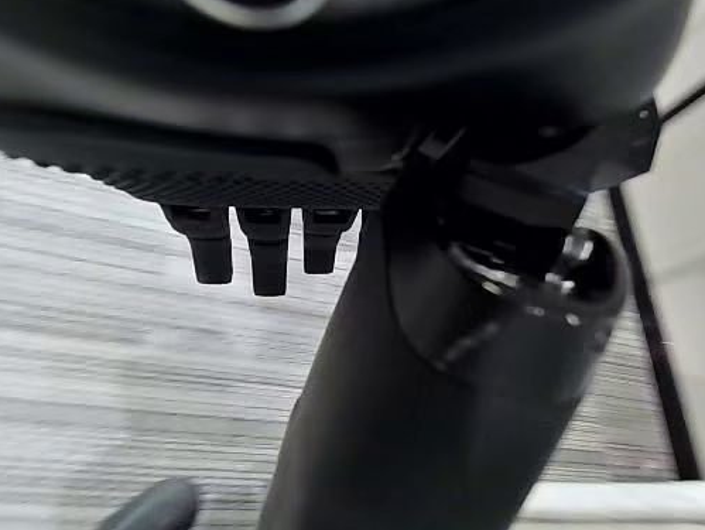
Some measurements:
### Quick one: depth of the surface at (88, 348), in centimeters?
50.8

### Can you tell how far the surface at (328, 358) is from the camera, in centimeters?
8.0

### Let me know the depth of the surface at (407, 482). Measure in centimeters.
7.0

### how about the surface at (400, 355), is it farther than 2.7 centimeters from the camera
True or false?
true

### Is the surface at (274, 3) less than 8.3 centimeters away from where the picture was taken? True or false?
true

